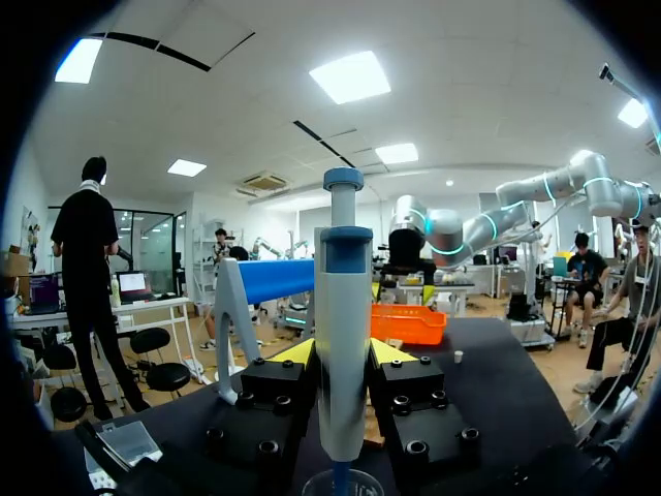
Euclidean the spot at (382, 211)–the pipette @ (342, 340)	5.77 meters
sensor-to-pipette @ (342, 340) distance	0.08 meters
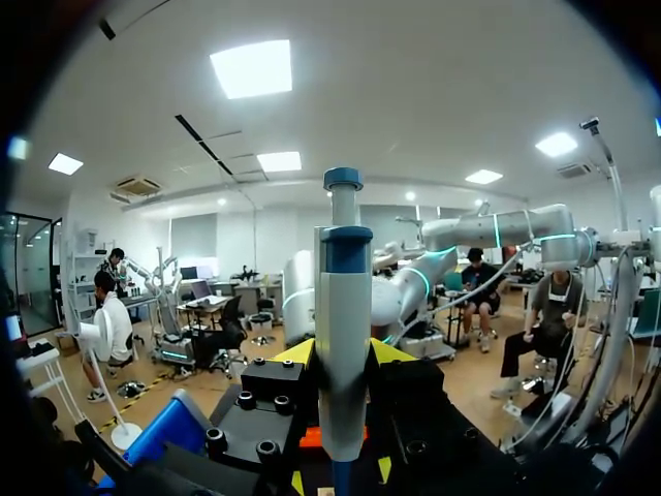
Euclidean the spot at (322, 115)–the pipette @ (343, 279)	2.36 meters
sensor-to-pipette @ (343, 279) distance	0.09 meters
